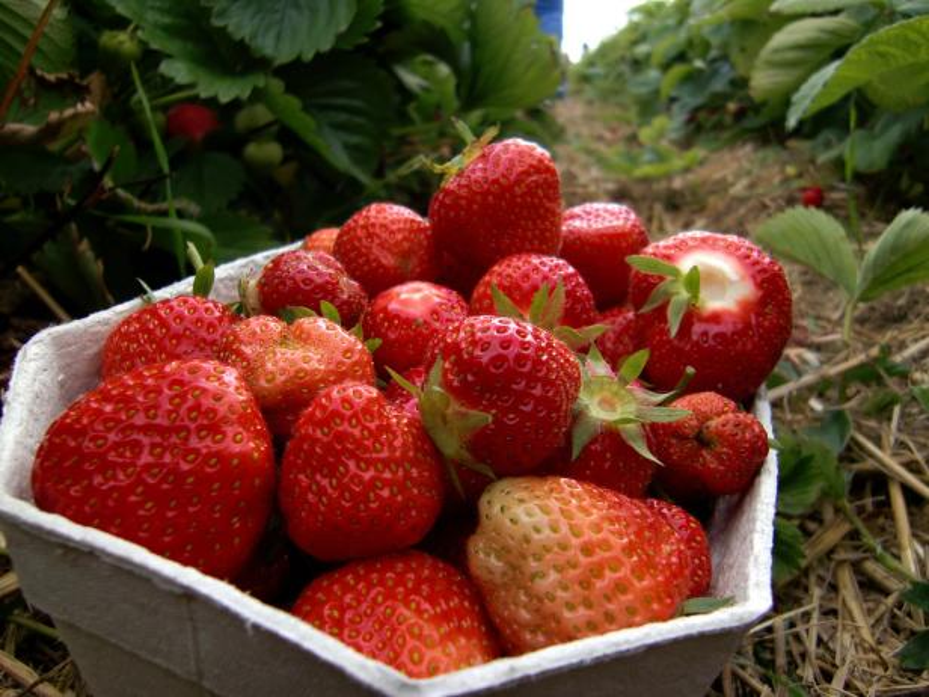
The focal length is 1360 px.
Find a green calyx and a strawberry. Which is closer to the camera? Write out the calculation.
Green calyx: pixel (619, 403), depth ≈ 29.8 cm
Strawberry: pixel (165, 462), depth ≈ 26.5 cm
Compare the depths: 26.5 < 29.8
Answer: strawberry
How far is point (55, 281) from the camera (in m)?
0.44
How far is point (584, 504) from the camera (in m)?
0.27
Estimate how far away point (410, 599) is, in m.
0.26
